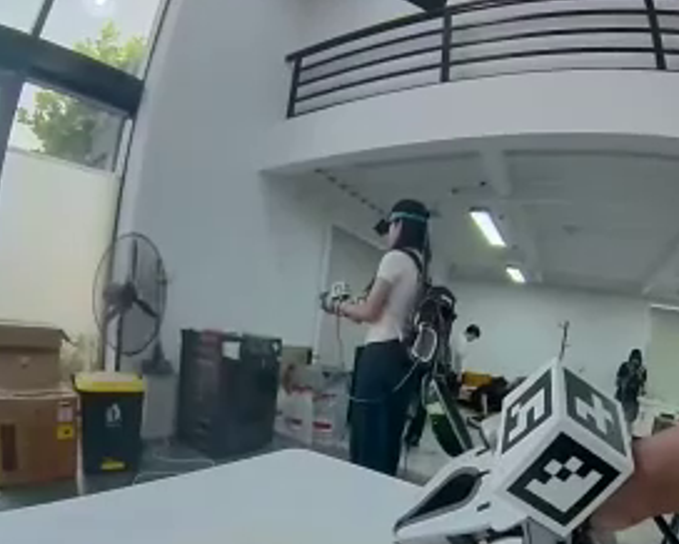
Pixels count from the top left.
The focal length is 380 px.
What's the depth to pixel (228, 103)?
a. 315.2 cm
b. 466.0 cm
a
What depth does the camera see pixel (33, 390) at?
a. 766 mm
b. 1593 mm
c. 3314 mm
b
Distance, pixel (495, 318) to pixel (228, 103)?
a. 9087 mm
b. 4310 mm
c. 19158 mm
b
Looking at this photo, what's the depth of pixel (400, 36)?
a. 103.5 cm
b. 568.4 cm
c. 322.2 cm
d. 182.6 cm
c
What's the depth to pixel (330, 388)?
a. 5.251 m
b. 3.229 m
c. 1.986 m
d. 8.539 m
b
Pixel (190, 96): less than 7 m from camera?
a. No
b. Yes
b
